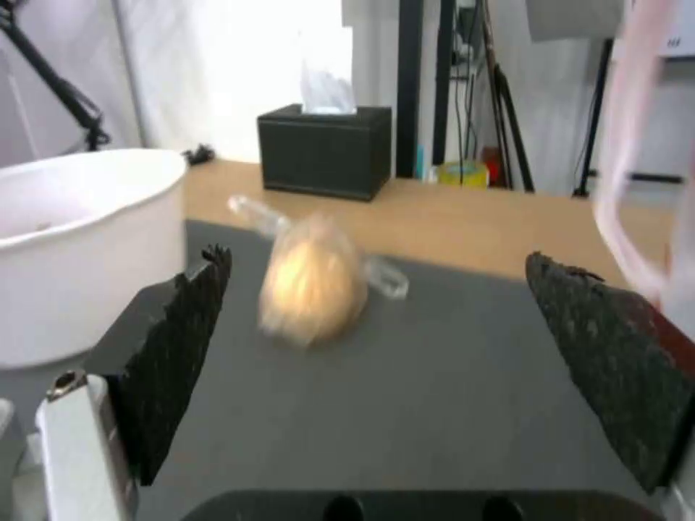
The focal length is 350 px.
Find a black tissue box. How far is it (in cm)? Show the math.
Location: (322, 154)
Edges: (260, 150), (390, 154)
Apparent size = √((390 - 260)² + (154 - 150)²) = 130 px
Actual size ≈ 22.3 cm
Distance from the camera = focal length · actual size / apparent size = 350 · 22.3 / 130 = 60.0 cm
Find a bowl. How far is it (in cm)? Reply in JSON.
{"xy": [93, 232], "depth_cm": 27.0}
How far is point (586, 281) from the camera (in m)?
0.10
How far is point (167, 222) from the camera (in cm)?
33.7
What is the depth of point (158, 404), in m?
0.08
